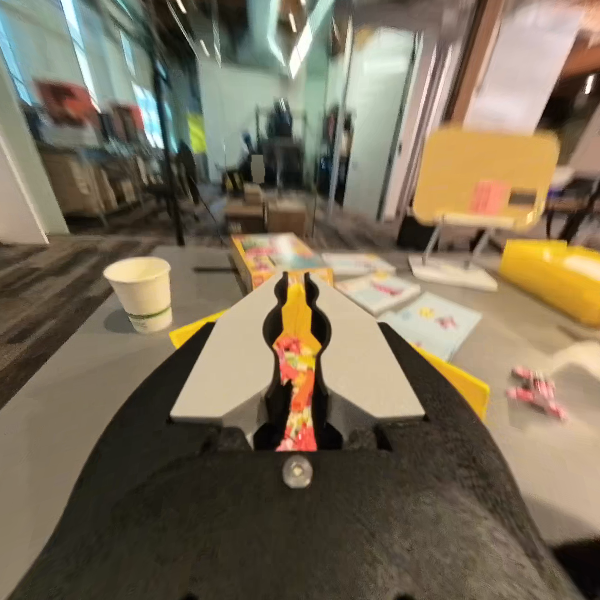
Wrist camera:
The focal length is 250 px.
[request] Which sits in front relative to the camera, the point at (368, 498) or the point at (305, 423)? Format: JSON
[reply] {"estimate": "point at (368, 498)"}
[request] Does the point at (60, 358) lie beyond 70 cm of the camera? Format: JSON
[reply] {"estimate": false}
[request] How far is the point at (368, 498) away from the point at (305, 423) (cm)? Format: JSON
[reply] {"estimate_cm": 28.3}
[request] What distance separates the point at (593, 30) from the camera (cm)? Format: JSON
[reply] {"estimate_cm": 375.0}
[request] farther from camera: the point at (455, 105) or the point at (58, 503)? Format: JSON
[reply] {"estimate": "point at (455, 105)"}
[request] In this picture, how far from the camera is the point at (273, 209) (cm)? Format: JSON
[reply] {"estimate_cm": 299.2}
